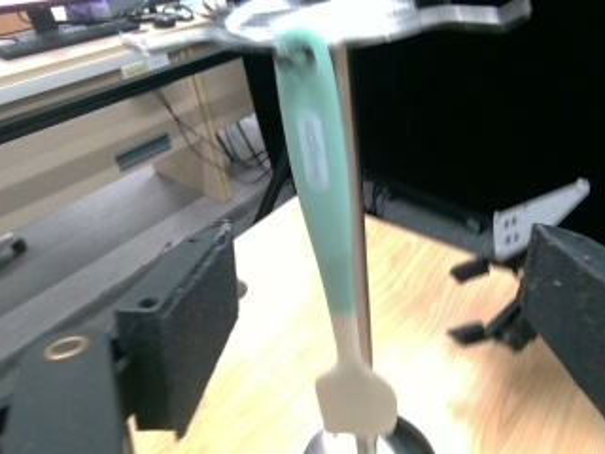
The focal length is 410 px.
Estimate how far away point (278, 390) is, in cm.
45.6
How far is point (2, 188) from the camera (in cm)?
121.5
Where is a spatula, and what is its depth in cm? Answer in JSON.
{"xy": [354, 392], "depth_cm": 18.6}
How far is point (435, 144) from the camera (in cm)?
150.4
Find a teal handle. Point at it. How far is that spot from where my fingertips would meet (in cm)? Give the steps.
Where the fingertips would meet: pixel (375, 250), depth: about 11.2 cm
Teal handle: pixel (303, 67), depth: about 10.7 cm
Ahead = object depth - fingertip depth = 10.7 - 11.2 = -0.5 cm
Right of the fingertips: about -1.9 cm
Down from the fingertips: about -4.8 cm
Straight-line distance = sqrt(ahead^2 + right^2 + down^2) = sqrt((-0.5)^2 + (-1.9)^2 + (-4.8)^2) = 5.2 cm
